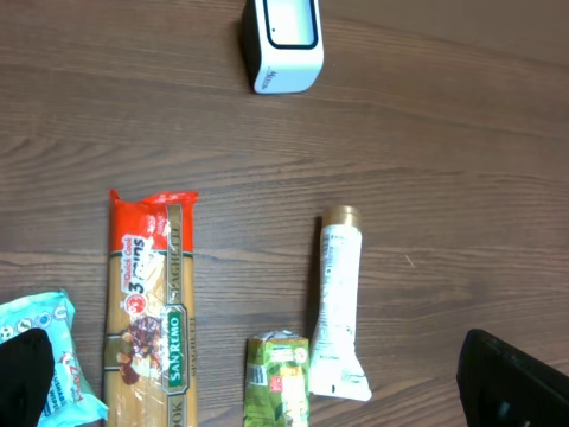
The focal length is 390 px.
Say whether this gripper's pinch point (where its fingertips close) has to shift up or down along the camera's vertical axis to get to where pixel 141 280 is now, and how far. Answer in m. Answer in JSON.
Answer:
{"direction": "down", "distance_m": 0.029}

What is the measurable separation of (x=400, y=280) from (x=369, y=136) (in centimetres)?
20.6

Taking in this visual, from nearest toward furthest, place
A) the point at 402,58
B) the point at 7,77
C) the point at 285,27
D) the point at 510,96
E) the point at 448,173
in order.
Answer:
the point at 7,77, the point at 285,27, the point at 448,173, the point at 402,58, the point at 510,96

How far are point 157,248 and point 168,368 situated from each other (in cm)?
11.1

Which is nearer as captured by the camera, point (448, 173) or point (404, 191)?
point (404, 191)

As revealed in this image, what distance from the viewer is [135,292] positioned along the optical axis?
0.345 metres

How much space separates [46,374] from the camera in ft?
0.292

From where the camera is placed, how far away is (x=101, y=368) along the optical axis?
1.138 feet

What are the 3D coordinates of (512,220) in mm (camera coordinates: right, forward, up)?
(355, 635, -10)

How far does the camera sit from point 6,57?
0.394 m

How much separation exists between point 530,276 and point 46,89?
706 millimetres

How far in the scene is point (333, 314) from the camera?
1.340 feet

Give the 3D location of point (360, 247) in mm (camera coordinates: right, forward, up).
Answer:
(96, 506, -43)

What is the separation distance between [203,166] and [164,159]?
4.6cm

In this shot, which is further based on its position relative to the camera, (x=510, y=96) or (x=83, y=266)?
(x=510, y=96)

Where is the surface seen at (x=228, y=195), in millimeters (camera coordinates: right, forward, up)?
(-68, 452, 22)

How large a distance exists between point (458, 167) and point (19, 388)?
643 millimetres

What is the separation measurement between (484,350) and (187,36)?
518mm

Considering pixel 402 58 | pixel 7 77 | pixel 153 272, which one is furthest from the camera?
pixel 402 58

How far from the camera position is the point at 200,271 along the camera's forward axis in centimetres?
41.3

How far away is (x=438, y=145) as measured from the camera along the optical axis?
0.620 metres

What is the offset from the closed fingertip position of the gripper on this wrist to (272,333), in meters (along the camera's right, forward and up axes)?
(-0.004, 0.305, -0.091)

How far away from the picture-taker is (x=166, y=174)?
42.9 cm

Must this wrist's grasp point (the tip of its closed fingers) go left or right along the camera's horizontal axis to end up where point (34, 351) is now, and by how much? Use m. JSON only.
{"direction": "left", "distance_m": 0.047}

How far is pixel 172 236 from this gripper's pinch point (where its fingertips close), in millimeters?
297

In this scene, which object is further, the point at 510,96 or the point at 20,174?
the point at 510,96

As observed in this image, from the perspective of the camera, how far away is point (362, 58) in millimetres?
612
